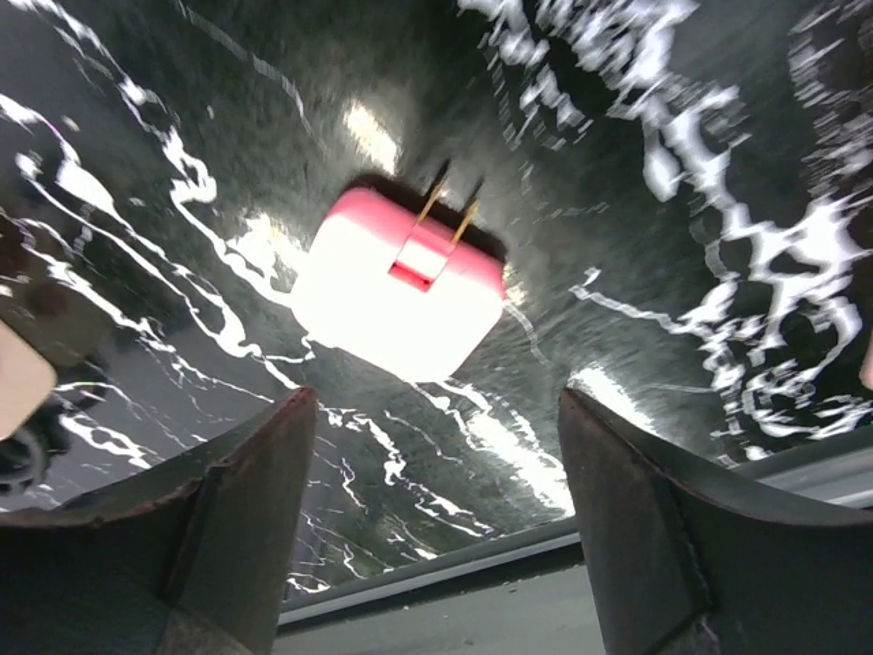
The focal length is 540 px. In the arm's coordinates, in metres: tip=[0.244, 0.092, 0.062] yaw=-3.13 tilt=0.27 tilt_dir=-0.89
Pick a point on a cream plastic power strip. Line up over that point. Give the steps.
Cream plastic power strip: at (29, 378)
Spot straight below the gripper: (456, 319)
Gap right in the picture ≈ -0.196 m
Gap up in the picture ≈ -0.056 m
Picture right, in the arm's axes = (cos(yaw), sin(yaw)) = (cos(-3.13), sin(-3.13)) = (-1.000, -0.012)
Picture up, in the arm's axes = (-sin(yaw), cos(yaw)) = (0.012, -1.000)
Move = gap right × picture right + gap up × picture up = -0.196 × (-1.000, -0.012) + (-0.056) × (0.012, -1.000) = (0.195, 0.058) m
Goal = tip + move = (0.244, 0.092) + (0.195, 0.058) = (0.439, 0.150) m
Length of the move = √(0.195² + 0.058²) = 0.203 m
Lined up before the move (within 0.02 m)? 0.203 ≥ 0.02, so no
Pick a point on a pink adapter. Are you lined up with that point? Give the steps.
Pink adapter: at (392, 289)
Spot straight below the gripper: (456, 319)
Gap right in the picture ≈ -0.021 m
Gap up in the picture ≈ 0.010 m
Picture right, in the arm's axes = (cos(yaw), sin(yaw)) = (cos(-3.13), sin(-3.13)) = (-1.000, -0.012)
Picture up, in the arm's axes = (-sin(yaw), cos(yaw)) = (0.012, -1.000)
Move = gap right × picture right + gap up × picture up = -0.021 × (-1.000, -0.012) + 0.010 × (0.012, -1.000) = (0.021, -0.010) m
Goal = tip + move = (0.244, 0.092) + (0.021, -0.010) = (0.265, 0.082) m
Length of the move = √(0.021² + (-0.010)²) = 0.023 m
Lined up (within 0.02 m)? 0.023 ≥ 0.02, so no
